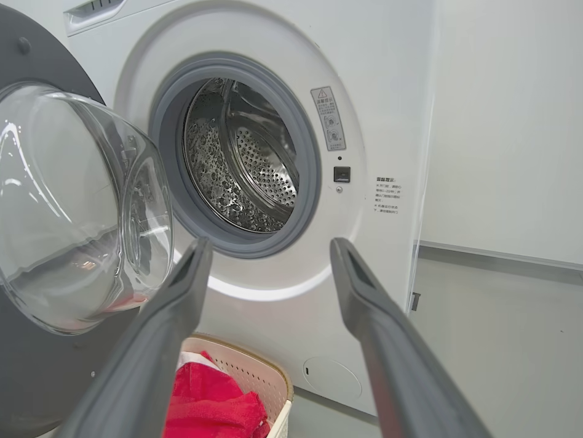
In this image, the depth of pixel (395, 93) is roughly 32 cm.
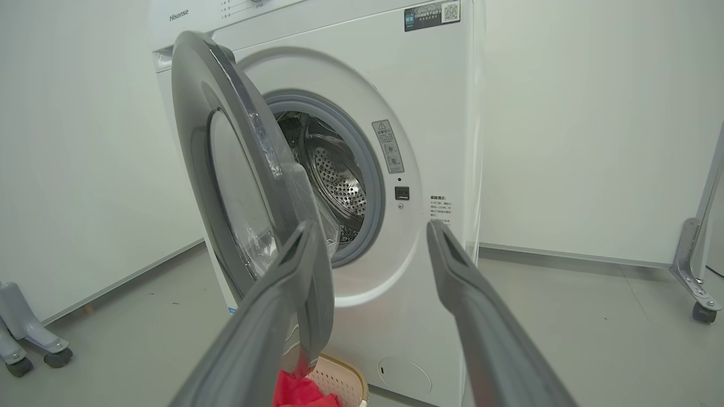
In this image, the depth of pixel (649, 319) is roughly 67 cm.
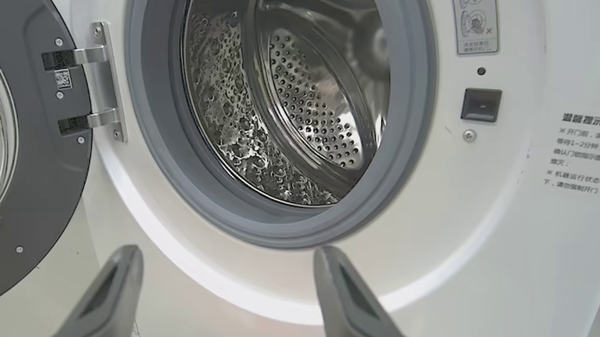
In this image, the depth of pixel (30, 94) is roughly 40 cm.
